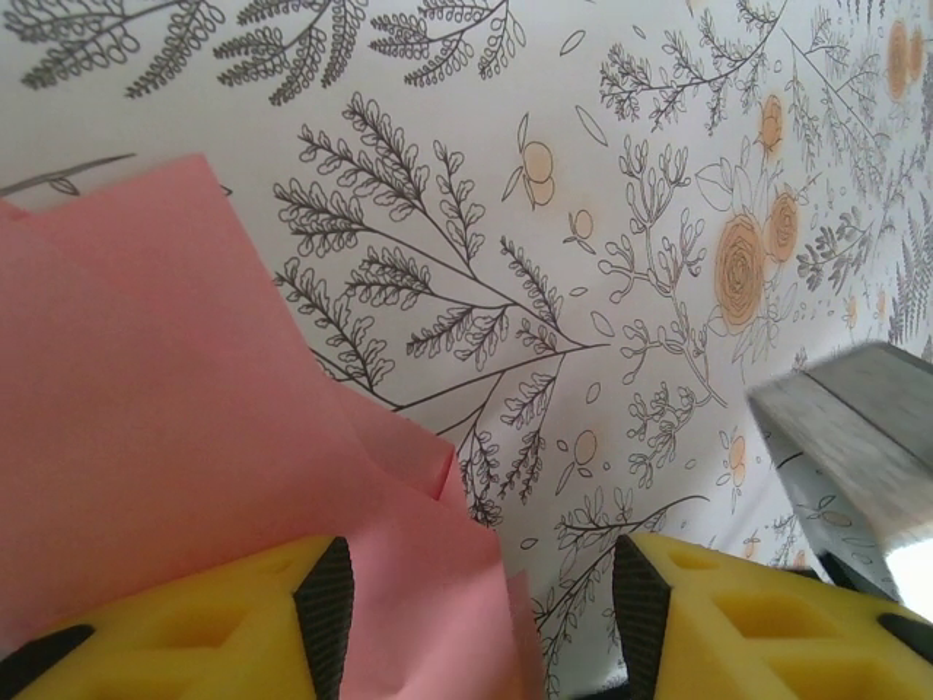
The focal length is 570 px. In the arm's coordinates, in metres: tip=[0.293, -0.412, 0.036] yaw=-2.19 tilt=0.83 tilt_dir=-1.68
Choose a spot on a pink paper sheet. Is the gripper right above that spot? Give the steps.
Pink paper sheet: pixel (153, 451)
Where the gripper would land: (413, 527)
Error right in the image ≈ -0.043 m
Error up in the image ≈ 0.023 m
Image right, in the arm's axes = (cos(yaw), sin(yaw)) = (cos(-2.19), sin(-2.19)) = (-0.580, -0.814)
Image up, in the arm's axes = (-sin(yaw), cos(yaw)) = (0.814, -0.580)
Move = error right · image right + error up · image up = -0.043 · (-0.580, -0.814) + 0.023 · (0.814, -0.580) = (0.044, 0.022) m
Goal = tip + move = (0.293, -0.412) + (0.044, 0.022) = (0.337, -0.390) m
Length of the move = √(0.044² + 0.022²) = 0.049 m
Lined up (within 0.02 m)? 0.049 ≥ 0.02, so no
